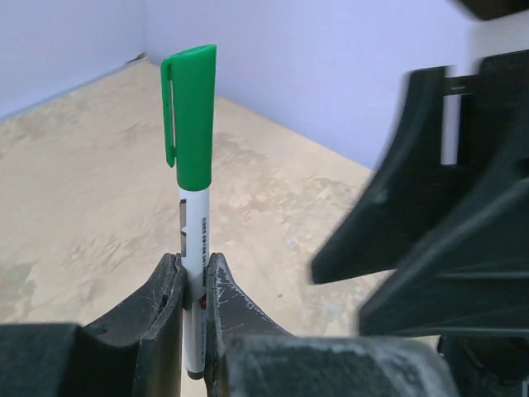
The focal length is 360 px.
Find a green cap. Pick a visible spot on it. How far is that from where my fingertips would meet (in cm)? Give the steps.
Where the fingertips would meet: pixel (199, 260), depth ≈ 14.8 cm
Green cap: pixel (188, 68), depth ≈ 9.4 cm
Ahead = object depth − fingertip depth = 9.4 − 14.8 = -5.4 cm
Right of the fingertips ≈ 0.0 cm
Down from the fingertips ≈ -5.9 cm
Total distance = √(ahead² + right² + down²) = √((-5.4)² + 0.0² + (-5.9)²) = 8.0 cm
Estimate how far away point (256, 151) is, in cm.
62.1
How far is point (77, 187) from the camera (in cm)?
50.7
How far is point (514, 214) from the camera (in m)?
0.120
